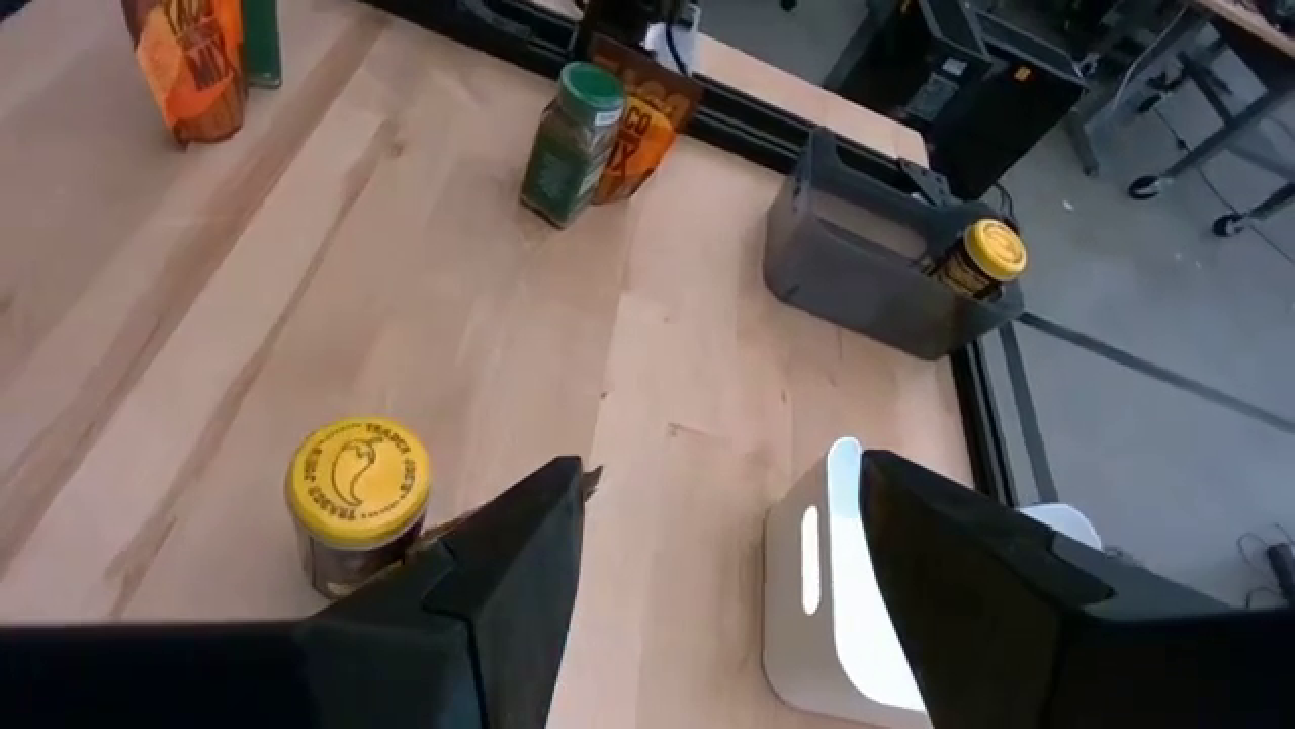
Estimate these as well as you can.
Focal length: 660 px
Query: If a photographer sorted just the yellow-lidded jar at [357, 484] and the green-lidded jar at [581, 114] into near and far layers, would the yellow-lidded jar at [357, 484] go in the foreground or the background?
Result: The foreground
Query: Which way, left or right in the image, would the yellow-lidded jar at [357, 484] be shoved if the green-lidded jar at [581, 114] were pushed straight into it?
Result: Left
Query: Which direction, as seen by the camera, would carry the yellow-lidded jar at [357, 484] toward the green-lidded jar at [581, 114] rather than away from it: right or left?
Result: Right
